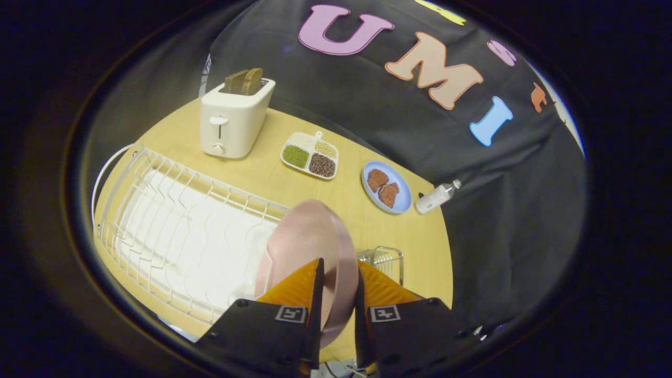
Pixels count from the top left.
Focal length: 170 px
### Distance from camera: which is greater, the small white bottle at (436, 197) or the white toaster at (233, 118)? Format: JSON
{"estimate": "small white bottle"}

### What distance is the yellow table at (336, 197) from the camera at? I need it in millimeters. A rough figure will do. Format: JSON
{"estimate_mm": 429}

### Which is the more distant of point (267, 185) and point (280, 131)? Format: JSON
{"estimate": "point (280, 131)"}

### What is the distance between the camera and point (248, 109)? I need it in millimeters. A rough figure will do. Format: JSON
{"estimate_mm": 245}

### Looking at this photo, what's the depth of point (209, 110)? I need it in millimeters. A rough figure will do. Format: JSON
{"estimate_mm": 209}

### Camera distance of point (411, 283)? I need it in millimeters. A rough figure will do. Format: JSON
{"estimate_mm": 382}

